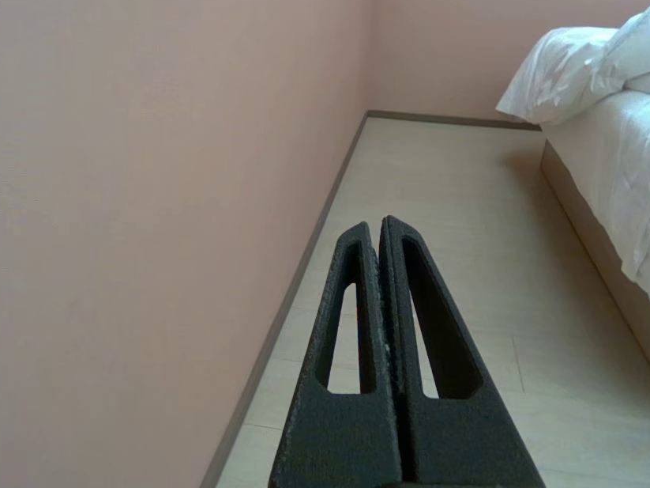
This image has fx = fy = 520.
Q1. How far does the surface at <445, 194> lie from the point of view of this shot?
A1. 2.0 m

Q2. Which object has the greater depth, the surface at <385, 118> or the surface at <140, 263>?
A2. the surface at <385, 118>

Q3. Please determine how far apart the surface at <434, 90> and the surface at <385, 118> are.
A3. 0.3 m

